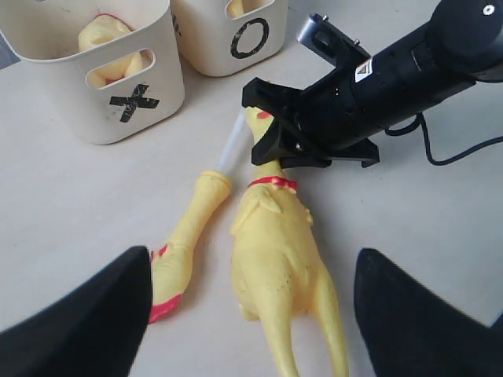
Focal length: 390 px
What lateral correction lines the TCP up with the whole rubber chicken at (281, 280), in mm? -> 22 millimetres right
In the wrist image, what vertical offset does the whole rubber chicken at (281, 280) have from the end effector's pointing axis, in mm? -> 112 millimetres down
